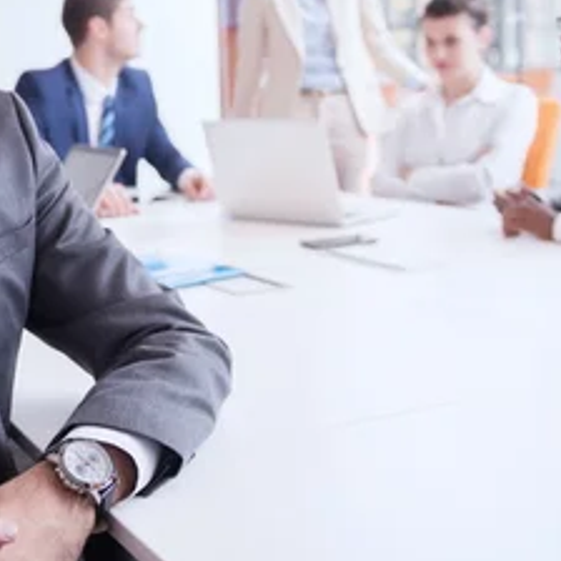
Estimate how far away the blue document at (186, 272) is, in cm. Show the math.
Endpoints: (141, 263), (243, 272)
Physical span ~ 20.7 cm
Span in pixels = sqrt((243 - 141)**2 + (272 - 263)**2) = 102 px
Focal length ~ 1020 px
Depth = focal length * physical span / span in pixels = 1020 * 20.7 / 102 = 207.0 cm
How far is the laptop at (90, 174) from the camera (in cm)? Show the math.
Endpoints: (118, 148), (87, 208)
Physical span ~ 17.5 cm
Span in pixels = sqrt((118 - 87)**2 + (208 - 148)**2) = 68 px
Depth = focal length * physical span / span in pixels = 1020 * 17.5 / 68 = 262.5 cm
